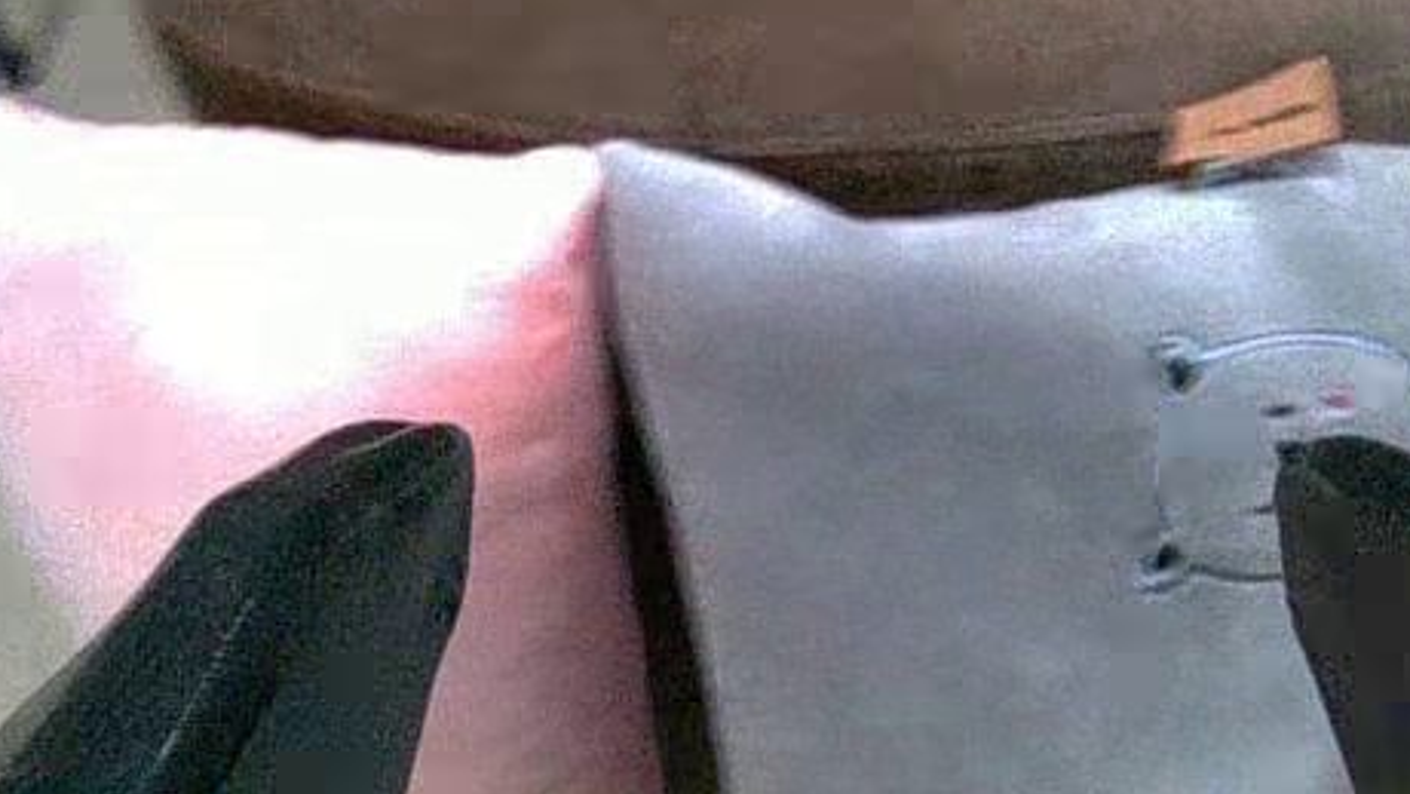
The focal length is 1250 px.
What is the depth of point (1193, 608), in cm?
34.0
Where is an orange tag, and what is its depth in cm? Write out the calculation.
Position in the image: (1279, 114)
Edges: (1169, 139), (1336, 98)
Span in the image = √((1336 − 1169)² + (139 − 98)²) = 172 px
True span ≈ 4.8 cm
Distance from the camera = focal length × true span / span in the image = 1250 × 4.8 / 172 = 34.9 cm
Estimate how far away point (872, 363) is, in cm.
33.5
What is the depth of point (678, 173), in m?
0.352
